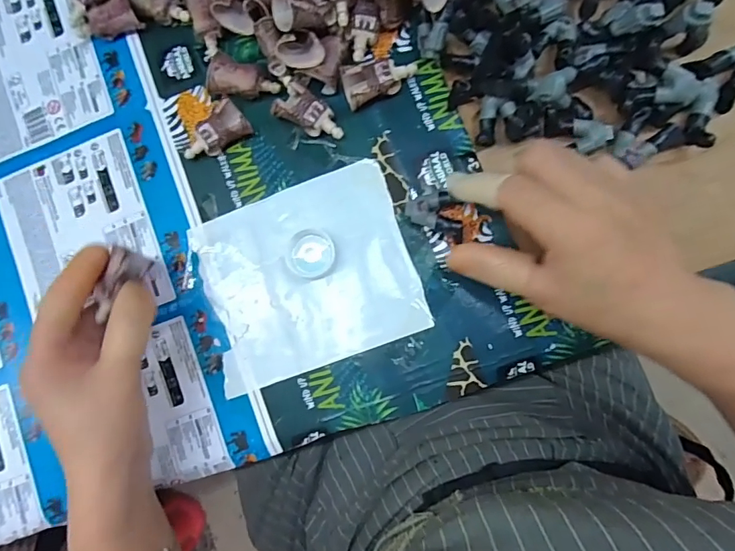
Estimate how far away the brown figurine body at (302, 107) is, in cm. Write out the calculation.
Opposite edges: (275, 99), (341, 138)
Real span ~ 5.2 cm
Span in pixels = sqrt((341 - 275)**2 + (138 - 99)**2) = 77 px
Focal length ~ 460 px
Distance from the camera = focal length * real span / span in pixels = 460 * 5.2 / 77 = 31.1 cm
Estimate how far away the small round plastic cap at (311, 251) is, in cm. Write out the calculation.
Opposite edges: (285, 256), (336, 255)
Real span ~ 3.4 cm
Span in pixels = sqrt((336 - 285)**2 + (256 - 255)**2) = 51 px
Distance from the camera = focal length * real span / span in pixels = 460 * 3.4 / 51 = 30.7 cm
